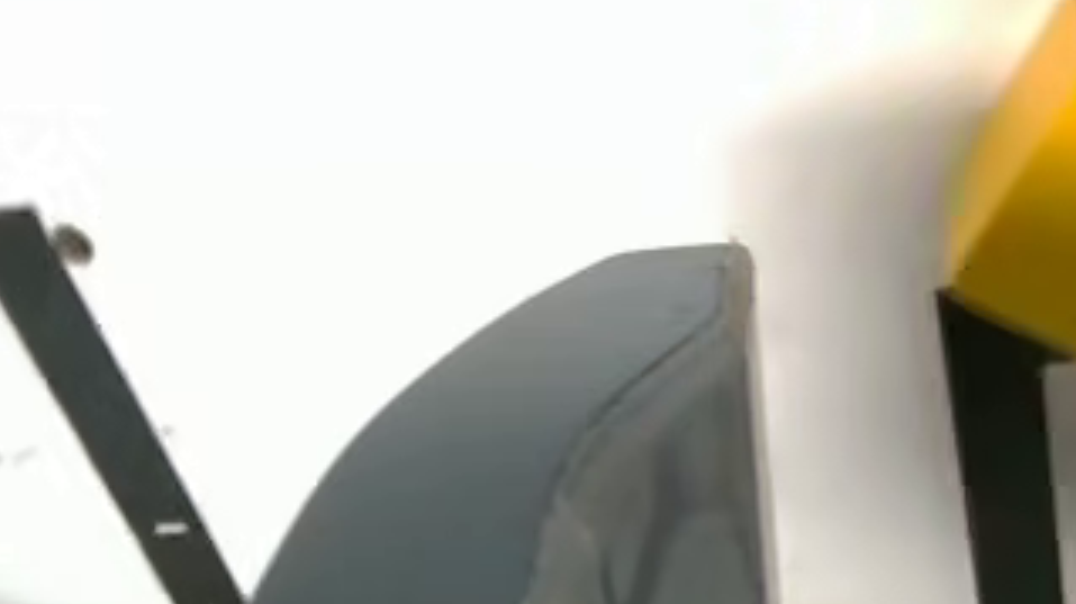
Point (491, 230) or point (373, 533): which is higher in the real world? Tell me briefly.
Point (373, 533) is higher.

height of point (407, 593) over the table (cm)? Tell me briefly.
Its height is 15.4 cm.

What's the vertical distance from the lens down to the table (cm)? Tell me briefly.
The camera is at 21.2 cm.

